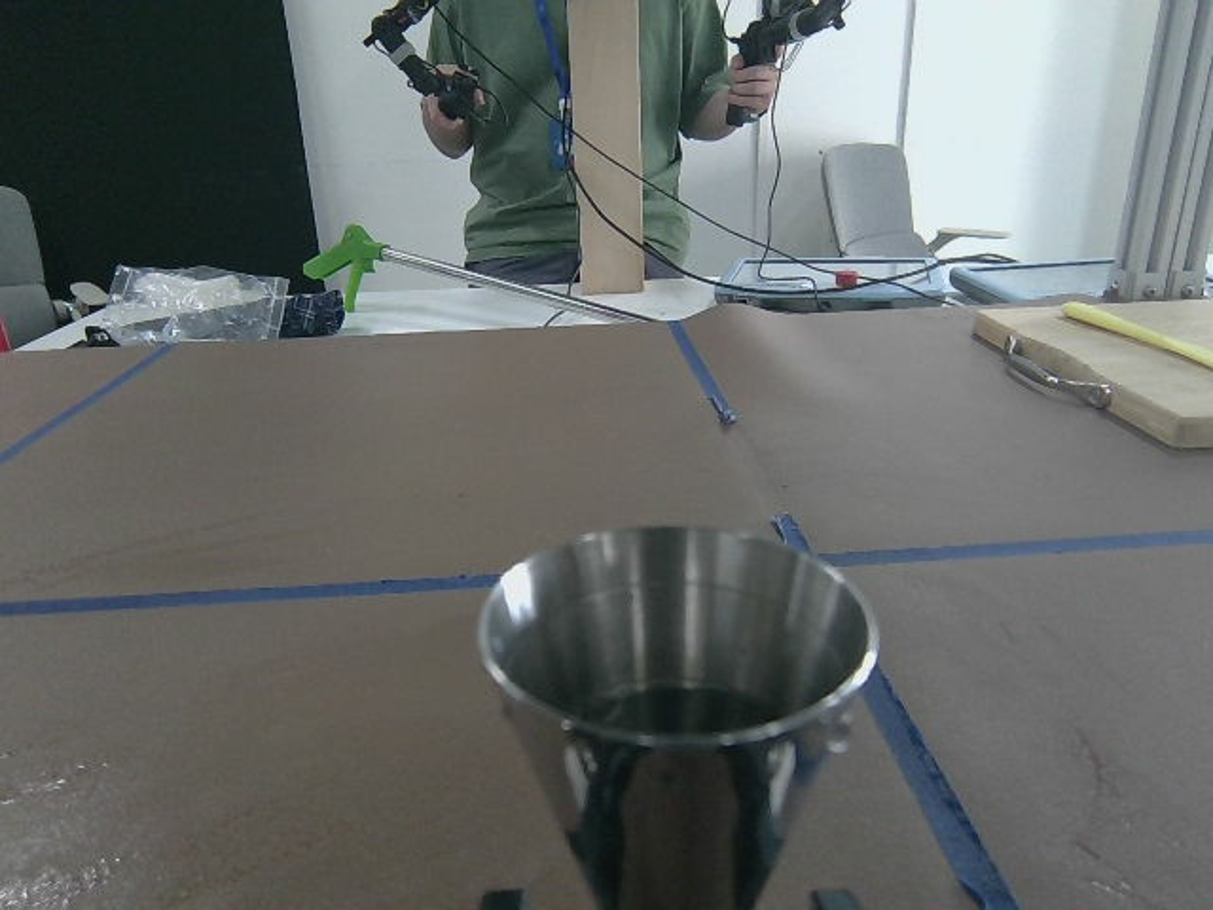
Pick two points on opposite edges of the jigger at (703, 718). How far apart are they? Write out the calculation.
True size ≈ 3.8 cm
Endpoints: (508, 718), (846, 718)
Size in pixels = 846 - 508 = 338 px
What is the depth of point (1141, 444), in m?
0.45
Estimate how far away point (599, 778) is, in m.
0.10
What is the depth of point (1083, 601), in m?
0.32
